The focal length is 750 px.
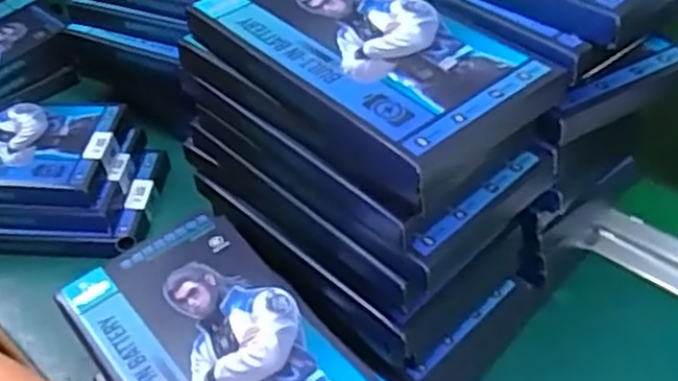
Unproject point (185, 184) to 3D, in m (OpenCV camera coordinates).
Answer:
(-0.117, -0.005, 0.561)

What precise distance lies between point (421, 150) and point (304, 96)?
6.8cm

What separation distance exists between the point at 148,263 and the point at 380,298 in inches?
4.90

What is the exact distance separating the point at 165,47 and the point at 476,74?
27.8 cm

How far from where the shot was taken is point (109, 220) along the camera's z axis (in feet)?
1.665

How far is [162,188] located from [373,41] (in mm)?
258

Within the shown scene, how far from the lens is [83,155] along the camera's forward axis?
514 millimetres

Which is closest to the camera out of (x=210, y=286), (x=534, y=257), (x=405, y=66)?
(x=405, y=66)

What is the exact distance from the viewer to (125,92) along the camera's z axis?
61.5 cm

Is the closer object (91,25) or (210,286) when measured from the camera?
(210,286)

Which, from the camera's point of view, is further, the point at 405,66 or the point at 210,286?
the point at 210,286

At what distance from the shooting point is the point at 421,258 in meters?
0.342

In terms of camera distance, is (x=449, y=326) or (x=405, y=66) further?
(x=449, y=326)

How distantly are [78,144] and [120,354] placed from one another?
0.212 m

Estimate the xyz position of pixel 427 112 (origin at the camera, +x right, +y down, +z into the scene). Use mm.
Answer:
(37, -34, 322)

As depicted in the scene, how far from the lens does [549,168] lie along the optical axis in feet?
1.263

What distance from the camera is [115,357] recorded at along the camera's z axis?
0.362m

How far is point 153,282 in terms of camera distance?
0.393 metres

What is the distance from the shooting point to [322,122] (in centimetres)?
34.5

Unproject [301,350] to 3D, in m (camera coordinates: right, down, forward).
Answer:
(-0.018, 0.075, 0.362)

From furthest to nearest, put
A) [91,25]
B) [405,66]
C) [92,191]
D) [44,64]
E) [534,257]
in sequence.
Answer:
[44,64]
[91,25]
[92,191]
[534,257]
[405,66]

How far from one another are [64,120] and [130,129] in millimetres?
50

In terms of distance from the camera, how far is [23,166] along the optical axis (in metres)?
0.509
